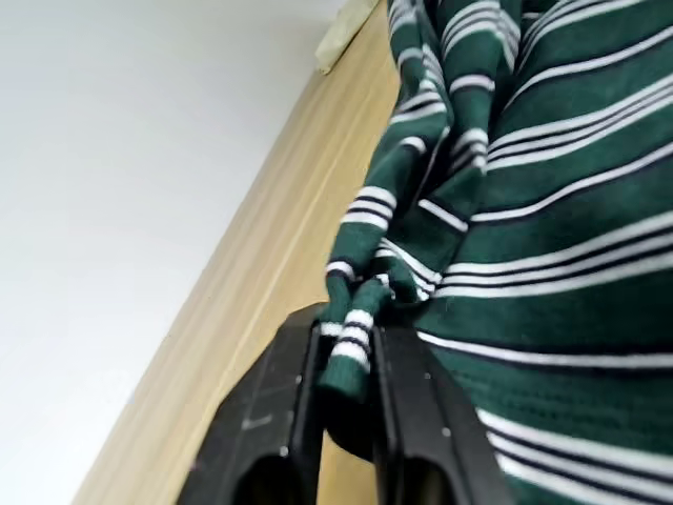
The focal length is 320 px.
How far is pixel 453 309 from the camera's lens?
88mm

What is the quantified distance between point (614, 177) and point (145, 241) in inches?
22.80

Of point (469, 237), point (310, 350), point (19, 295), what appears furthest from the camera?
point (19, 295)

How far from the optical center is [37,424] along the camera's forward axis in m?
0.433

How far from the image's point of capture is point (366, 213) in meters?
0.084

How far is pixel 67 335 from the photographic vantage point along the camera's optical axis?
1.489ft

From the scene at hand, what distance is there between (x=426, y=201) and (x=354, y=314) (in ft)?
0.141

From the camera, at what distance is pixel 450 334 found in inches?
3.40

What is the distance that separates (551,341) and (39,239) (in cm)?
59.6

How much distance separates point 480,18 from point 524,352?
10.6 cm

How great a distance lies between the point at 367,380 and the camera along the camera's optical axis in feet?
0.216

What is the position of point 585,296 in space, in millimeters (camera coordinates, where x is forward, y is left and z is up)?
(71, -54, -5)

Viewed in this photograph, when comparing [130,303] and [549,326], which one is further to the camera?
[130,303]

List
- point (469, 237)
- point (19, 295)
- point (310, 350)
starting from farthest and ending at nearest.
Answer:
point (19, 295) > point (469, 237) > point (310, 350)

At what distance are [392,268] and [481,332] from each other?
0.028 m

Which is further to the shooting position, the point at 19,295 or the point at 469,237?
the point at 19,295

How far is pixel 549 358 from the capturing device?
2.80 inches

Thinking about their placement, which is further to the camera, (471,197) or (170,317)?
(170,317)

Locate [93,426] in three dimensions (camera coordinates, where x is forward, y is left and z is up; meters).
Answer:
(0.469, 0.367, -0.226)

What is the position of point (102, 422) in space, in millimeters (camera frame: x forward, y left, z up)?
(475, 357, -223)

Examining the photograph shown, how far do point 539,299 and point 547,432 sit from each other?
2.9 centimetres

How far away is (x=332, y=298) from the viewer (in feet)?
0.253

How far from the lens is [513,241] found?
0.084 meters
